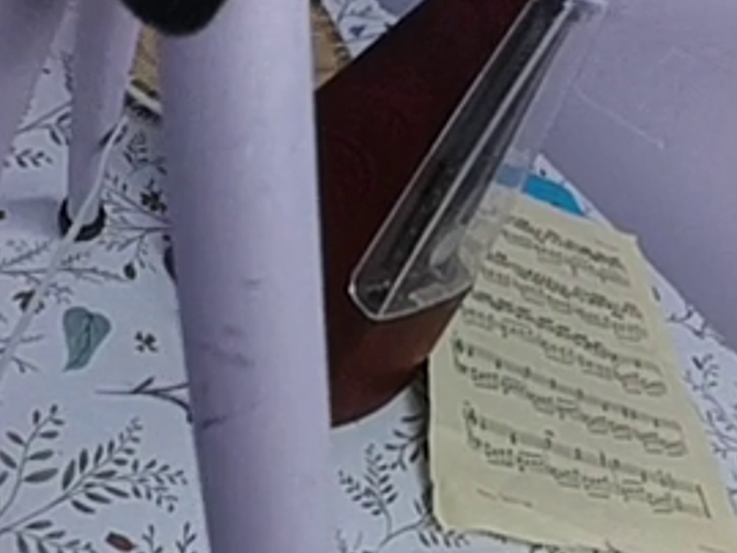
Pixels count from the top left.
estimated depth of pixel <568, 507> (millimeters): 426
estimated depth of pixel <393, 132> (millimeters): 327
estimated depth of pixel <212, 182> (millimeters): 82
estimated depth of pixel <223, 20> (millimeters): 74
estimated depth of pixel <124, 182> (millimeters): 426
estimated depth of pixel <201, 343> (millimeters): 89
